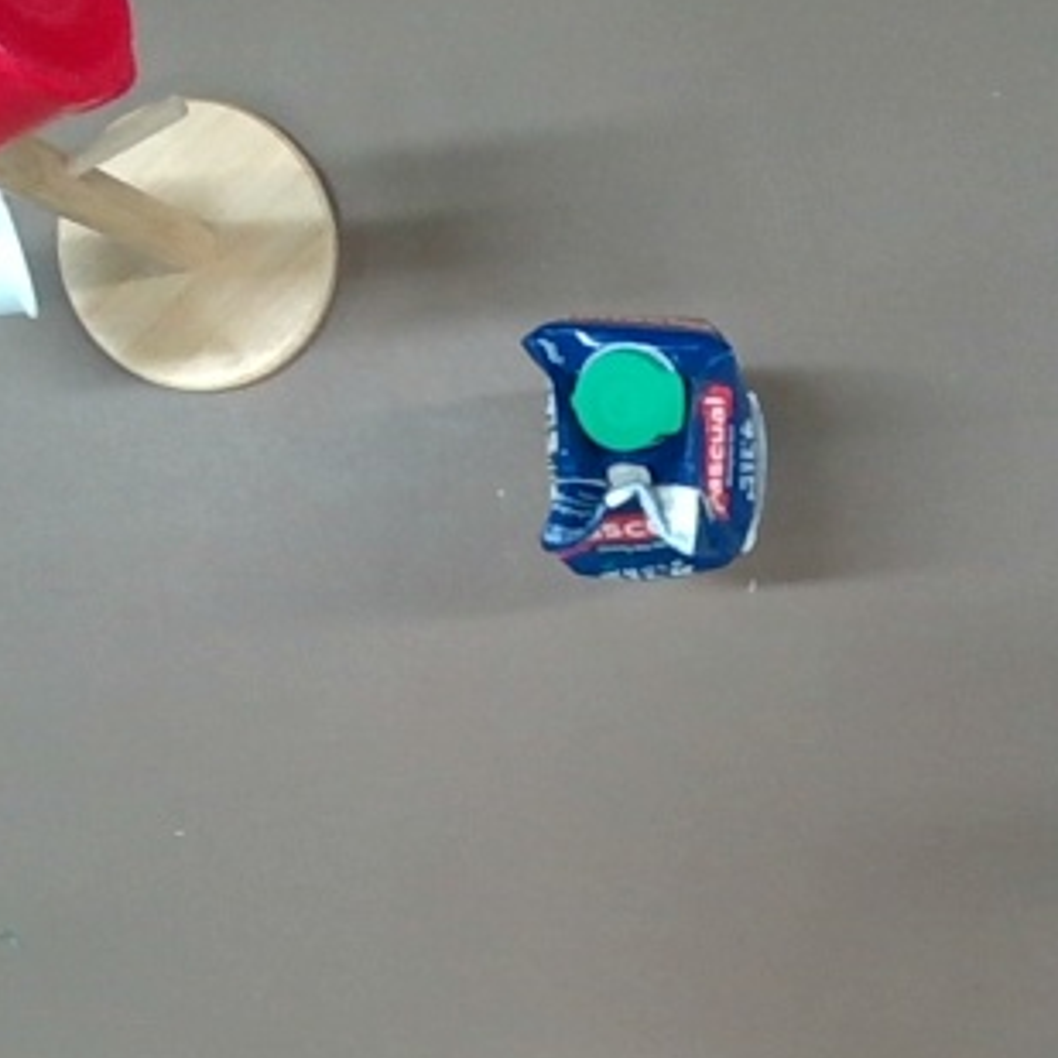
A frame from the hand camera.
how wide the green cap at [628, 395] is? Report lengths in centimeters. I'd put it at 3.4 centimeters.
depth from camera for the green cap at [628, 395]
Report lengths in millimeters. Around 411 millimeters.
